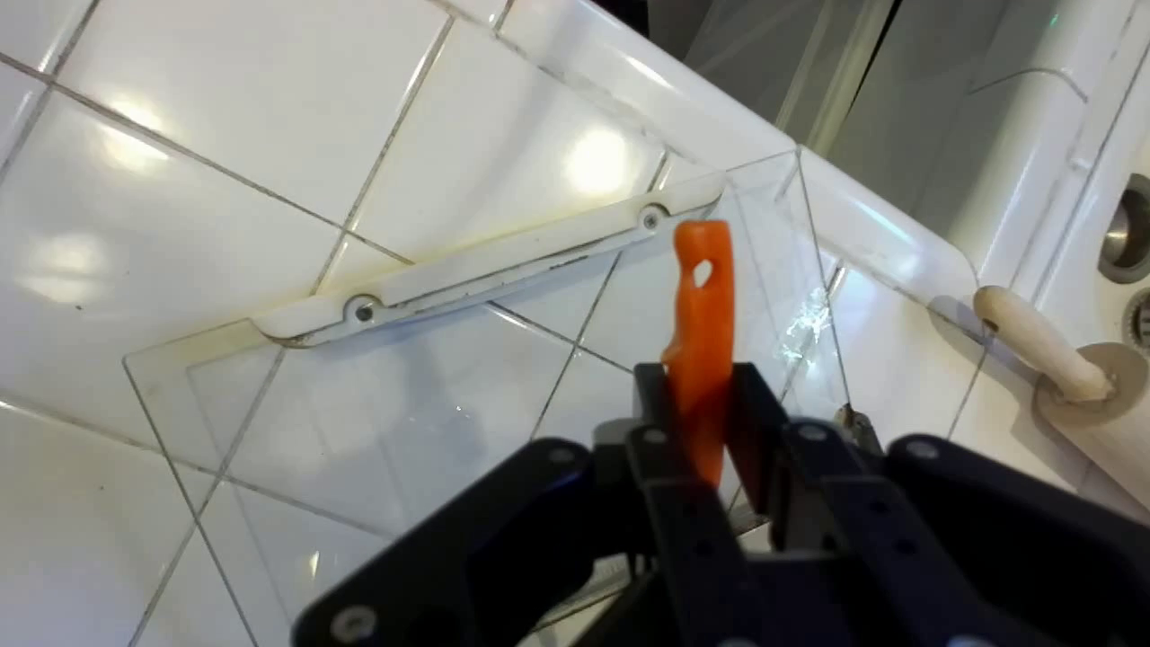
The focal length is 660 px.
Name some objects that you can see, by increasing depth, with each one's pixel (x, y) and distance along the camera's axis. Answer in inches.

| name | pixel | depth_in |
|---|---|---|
| clear glass panel | [367, 433] | 11.0 |
| wooden rolling pin | [1097, 395] | 13.8 |

